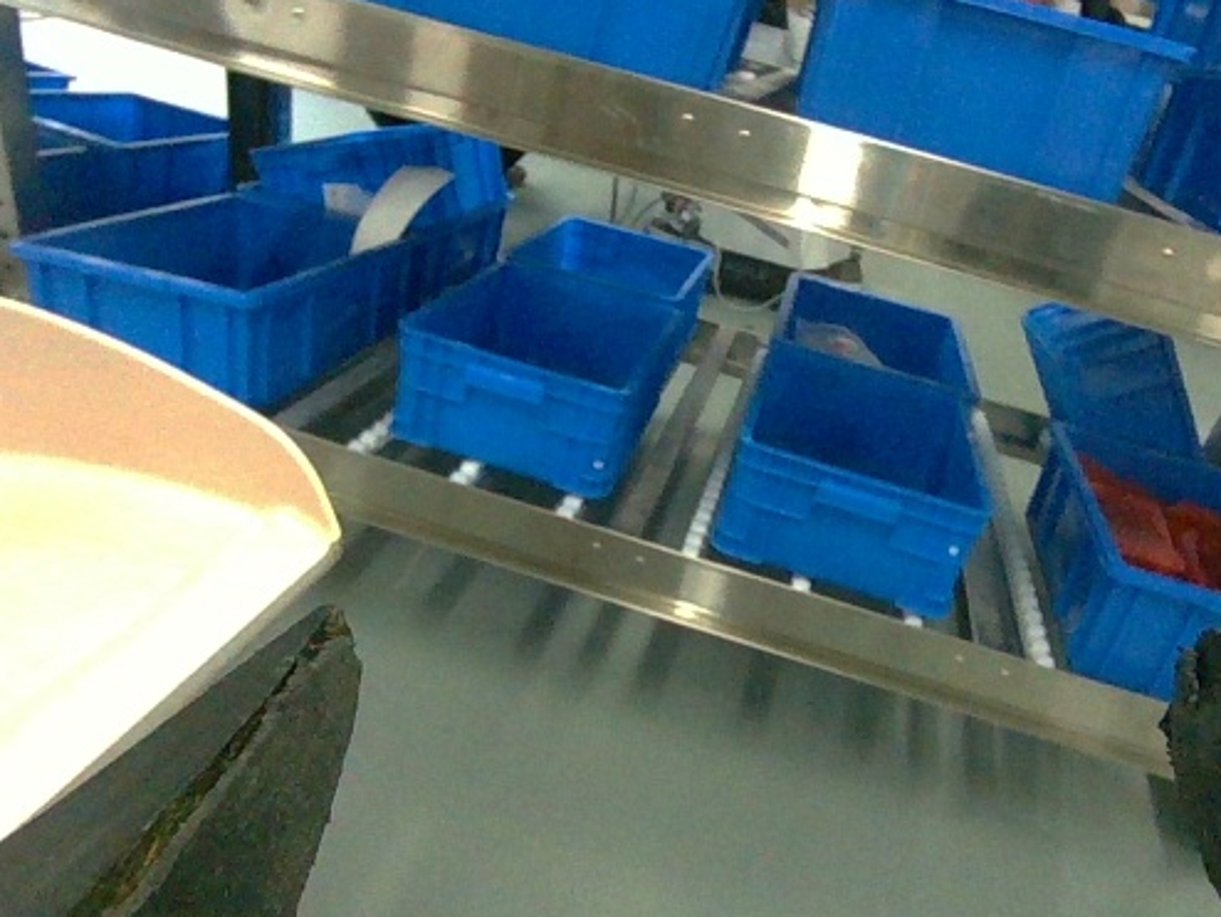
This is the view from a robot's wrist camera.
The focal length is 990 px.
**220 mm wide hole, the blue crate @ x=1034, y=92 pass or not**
yes

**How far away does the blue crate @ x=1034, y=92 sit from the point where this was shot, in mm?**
928 mm

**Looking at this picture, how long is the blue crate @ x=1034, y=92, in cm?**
32.1 cm

